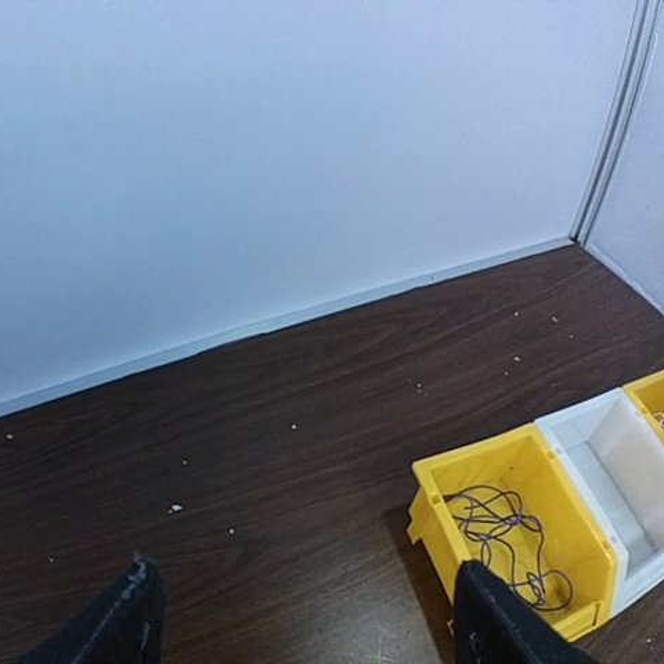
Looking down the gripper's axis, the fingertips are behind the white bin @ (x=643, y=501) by 20 cm.
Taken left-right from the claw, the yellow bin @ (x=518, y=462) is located 18 cm right.
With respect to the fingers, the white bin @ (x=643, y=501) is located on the right.
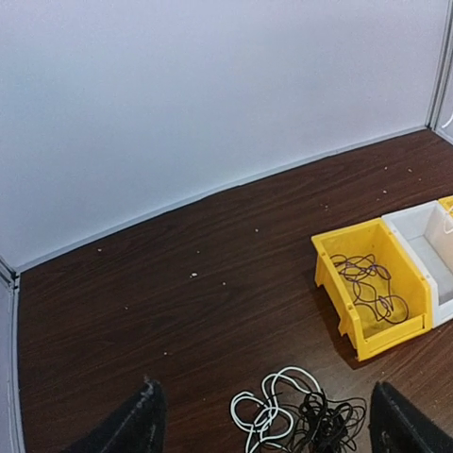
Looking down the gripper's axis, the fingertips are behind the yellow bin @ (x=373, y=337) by 23 cm.
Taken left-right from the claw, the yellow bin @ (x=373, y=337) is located 14 cm right.
